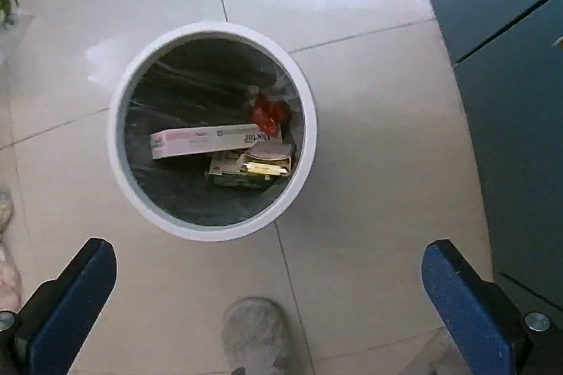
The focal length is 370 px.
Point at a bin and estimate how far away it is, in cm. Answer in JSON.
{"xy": [192, 77], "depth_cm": 47.9}
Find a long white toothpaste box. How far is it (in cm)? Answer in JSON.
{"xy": [176, 142], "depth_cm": 45.0}
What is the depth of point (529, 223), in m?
0.367
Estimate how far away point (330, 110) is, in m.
0.618
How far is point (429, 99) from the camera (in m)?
0.595
